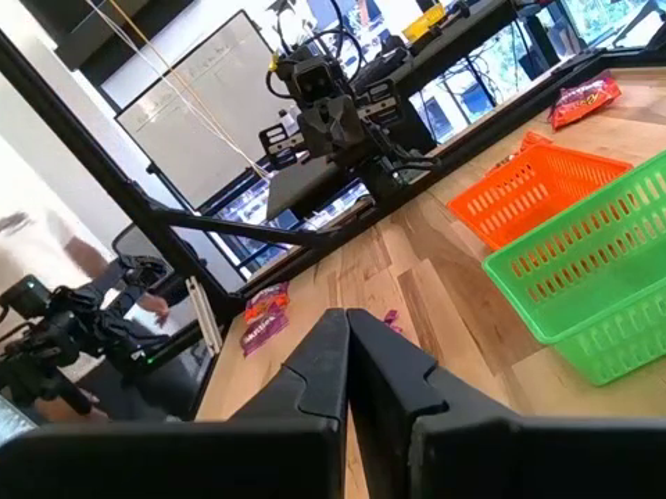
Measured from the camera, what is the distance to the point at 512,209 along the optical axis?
483mm

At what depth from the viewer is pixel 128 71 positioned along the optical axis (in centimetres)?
220.0

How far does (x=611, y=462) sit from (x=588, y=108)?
25.87 inches

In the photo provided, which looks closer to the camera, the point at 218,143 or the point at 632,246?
the point at 632,246

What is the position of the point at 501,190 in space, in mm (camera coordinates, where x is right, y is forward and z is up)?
(176, 481, 62)

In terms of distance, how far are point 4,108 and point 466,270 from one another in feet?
8.140

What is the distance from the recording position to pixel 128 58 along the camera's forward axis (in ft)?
7.154

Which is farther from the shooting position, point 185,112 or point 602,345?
point 185,112

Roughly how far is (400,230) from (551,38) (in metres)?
2.459

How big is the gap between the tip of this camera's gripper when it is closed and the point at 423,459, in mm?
55

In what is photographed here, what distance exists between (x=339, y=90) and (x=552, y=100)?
348 millimetres

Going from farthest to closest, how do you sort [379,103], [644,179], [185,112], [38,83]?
[185,112], [38,83], [379,103], [644,179]

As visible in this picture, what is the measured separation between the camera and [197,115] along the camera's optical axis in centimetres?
189.1

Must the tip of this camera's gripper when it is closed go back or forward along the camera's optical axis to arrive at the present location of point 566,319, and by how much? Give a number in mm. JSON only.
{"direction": "forward", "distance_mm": 220}

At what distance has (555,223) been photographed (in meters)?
0.335

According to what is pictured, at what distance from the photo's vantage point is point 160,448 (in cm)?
3.5

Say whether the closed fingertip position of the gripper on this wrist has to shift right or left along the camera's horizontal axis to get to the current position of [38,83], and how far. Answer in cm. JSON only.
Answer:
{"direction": "left", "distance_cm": 45.4}

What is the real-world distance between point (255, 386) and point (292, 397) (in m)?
0.515

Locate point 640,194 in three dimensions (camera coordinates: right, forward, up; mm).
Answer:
(216, 326, 39)

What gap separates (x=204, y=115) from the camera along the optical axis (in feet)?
6.161

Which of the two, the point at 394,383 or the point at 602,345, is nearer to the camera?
the point at 394,383

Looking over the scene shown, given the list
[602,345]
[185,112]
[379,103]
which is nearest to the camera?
[602,345]

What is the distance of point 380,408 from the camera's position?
7.3 centimetres

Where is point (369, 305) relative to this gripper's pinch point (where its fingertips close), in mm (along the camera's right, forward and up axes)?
(37, 428, -47)

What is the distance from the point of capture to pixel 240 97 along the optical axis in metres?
1.881

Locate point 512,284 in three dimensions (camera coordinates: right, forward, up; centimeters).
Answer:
(13.5, 34.6, -2.7)

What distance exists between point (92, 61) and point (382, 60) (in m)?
1.773
